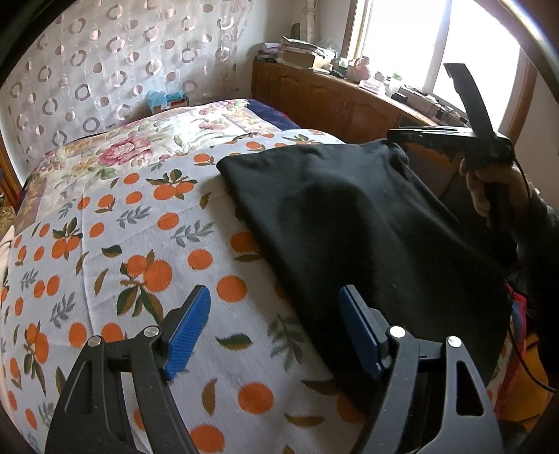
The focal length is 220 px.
The range offset of the spot at (261, 226) beyond the spot at (340, 402) is 6 centimetres.
The range offset of the spot at (345, 225) beyond the spot at (169, 361) is 9 centimetres.
From the camera's viewpoint, the closer of the spot at (417, 92) and the black garment at (349, 223) is the black garment at (349, 223).
Seen from the camera, the orange-print sheet at (139, 244) lies at a depth of 16 centimetres.
From the viewpoint of this photo, the spot at (342, 221) is 16 centimetres away.
The distance between the lens and the spot at (105, 186) is 20 centimetres.
